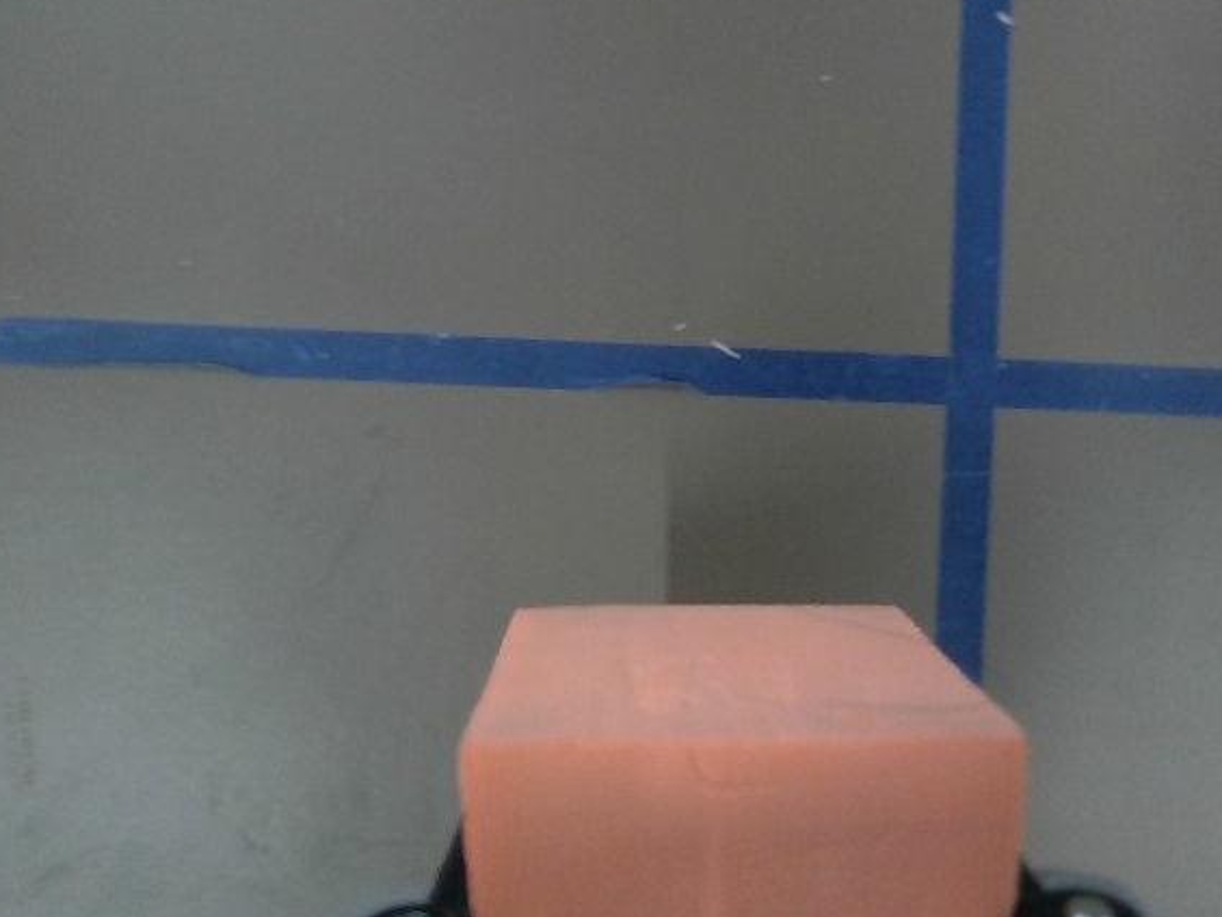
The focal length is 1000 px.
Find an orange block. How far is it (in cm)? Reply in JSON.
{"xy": [708, 788], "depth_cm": 10.0}
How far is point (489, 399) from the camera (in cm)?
20.2
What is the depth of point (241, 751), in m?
0.208
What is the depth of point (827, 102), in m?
0.199
